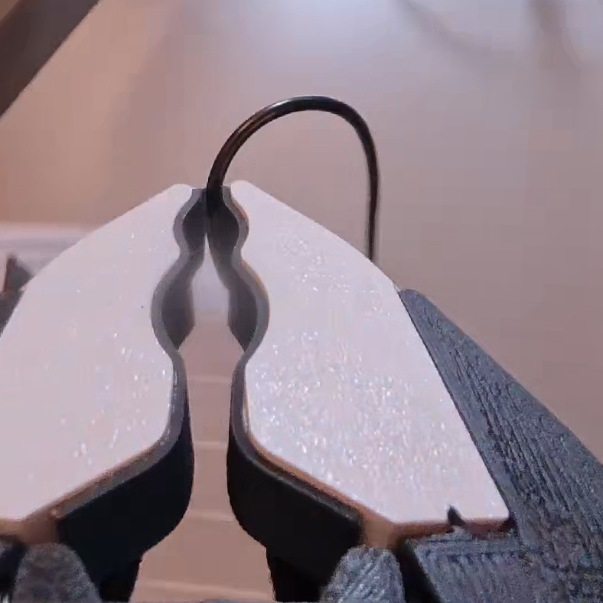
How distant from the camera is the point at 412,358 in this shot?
0.088 m

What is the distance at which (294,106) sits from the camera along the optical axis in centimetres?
21.2

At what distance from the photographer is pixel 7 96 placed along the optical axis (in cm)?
36.6

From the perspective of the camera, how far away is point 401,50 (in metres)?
0.381

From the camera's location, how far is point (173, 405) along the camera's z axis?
77 mm

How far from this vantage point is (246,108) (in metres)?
0.371
